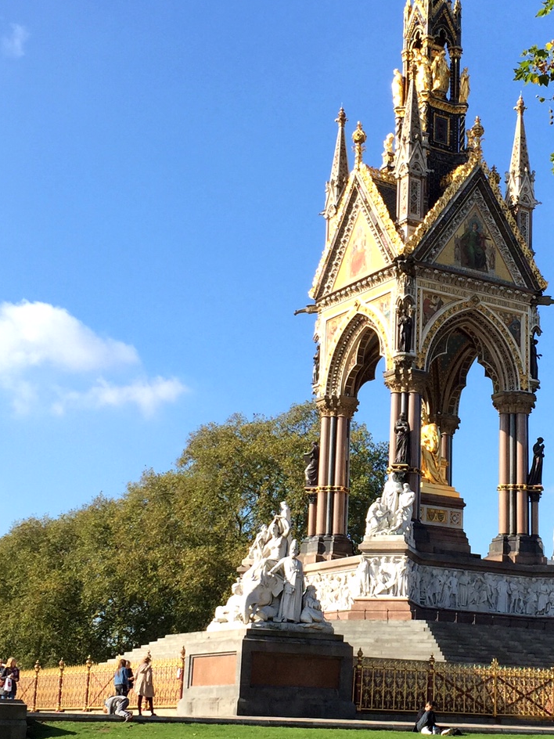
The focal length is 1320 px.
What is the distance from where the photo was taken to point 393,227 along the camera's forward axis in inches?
1571

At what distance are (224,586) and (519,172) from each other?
70.1 ft

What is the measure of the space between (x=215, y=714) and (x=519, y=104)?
26794 mm

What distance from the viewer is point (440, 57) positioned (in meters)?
43.2

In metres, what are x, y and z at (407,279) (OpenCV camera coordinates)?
(3.89, -2.70, 39.29)

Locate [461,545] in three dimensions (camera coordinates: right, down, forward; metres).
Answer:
(5.39, 5.14, 38.42)

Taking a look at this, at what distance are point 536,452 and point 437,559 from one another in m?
5.96

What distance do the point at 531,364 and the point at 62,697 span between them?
57.4ft

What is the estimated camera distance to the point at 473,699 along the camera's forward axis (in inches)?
1040

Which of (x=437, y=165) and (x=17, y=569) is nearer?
(x=437, y=165)

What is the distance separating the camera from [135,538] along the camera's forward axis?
2261 inches

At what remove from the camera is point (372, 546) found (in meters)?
35.3

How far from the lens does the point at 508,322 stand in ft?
134

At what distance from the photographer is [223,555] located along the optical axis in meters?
54.6

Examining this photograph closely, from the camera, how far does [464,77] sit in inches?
1724

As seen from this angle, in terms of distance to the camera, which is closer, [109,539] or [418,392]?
[418,392]

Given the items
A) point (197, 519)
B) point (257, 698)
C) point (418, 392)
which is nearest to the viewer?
point (257, 698)

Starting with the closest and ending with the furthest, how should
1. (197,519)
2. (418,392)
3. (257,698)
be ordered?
(257,698)
(418,392)
(197,519)

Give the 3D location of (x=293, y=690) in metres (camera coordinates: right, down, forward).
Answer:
(0.29, 5.57, 23.10)

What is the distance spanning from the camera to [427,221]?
39.6 meters

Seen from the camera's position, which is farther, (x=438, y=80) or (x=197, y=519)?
(x=197, y=519)

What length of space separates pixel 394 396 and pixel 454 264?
473cm

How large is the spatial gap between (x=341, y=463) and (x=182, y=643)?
39.3 feet
